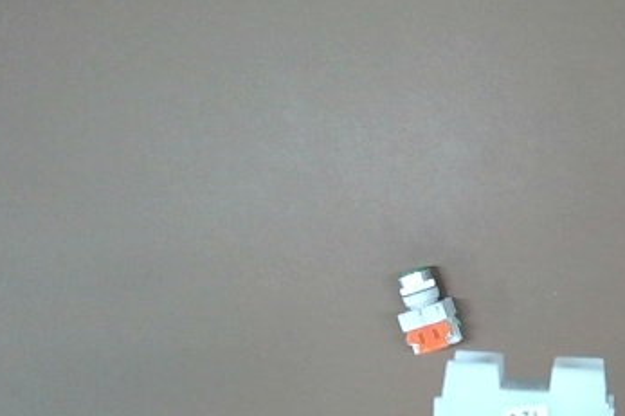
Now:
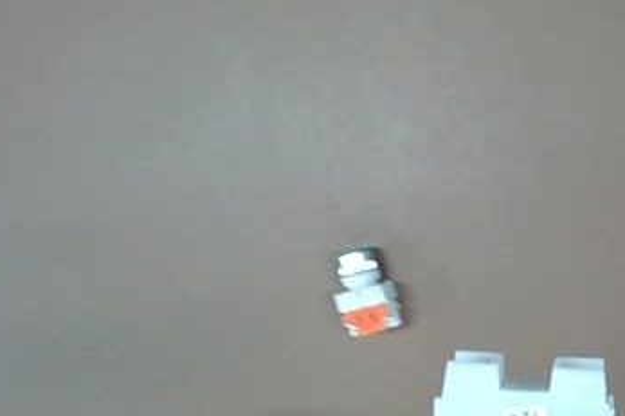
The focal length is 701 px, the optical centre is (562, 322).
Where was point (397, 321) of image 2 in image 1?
[457, 337]
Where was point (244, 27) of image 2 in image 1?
[297, 61]
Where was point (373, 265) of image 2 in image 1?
[432, 283]
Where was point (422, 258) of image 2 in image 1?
[479, 274]
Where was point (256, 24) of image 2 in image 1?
[309, 56]
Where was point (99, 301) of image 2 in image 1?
[171, 333]
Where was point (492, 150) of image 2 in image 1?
[543, 163]
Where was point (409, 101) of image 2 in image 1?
[460, 121]
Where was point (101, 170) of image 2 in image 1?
[168, 207]
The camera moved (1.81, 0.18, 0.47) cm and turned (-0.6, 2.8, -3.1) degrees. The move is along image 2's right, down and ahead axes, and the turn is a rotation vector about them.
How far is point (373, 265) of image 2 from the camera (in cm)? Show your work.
In image 1: (432, 283)
Lens distortion: small
Corrected for the turn = (432, 283) rotated by (0.6, -2.8, 3.1) degrees = (399, 267)
Shift in x = 399 - 373 = 26 px
Pixels from centre = 399 - 562 = -163 px
Depth = (focal length * move right - pixels from centre * move ahead) / shift = (701 * 1.81 - (-163) * 0.47) / 26 = (1268.81 - (-76.61)) / 26 = 1345.42 / 26 = 51.7 cm
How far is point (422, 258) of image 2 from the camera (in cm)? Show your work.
In image 1: (479, 274)
Lens distortion: small
Corrected for the turn = (479, 274) rotated by (0.6, -2.8, 3.1) degrees = (447, 261)
Shift in x = 447 - 422 = 25 px
Pixels from centre = 447 - 562 = -115 px
Depth = (focal length * move right - pixels from centre * move ahead) / shift = (701 * 1.81 - (-115) * 0.47) / 25 = (1268.81 - (-54.05)) / 25 = 1322.86 / 25 = 52.9 cm
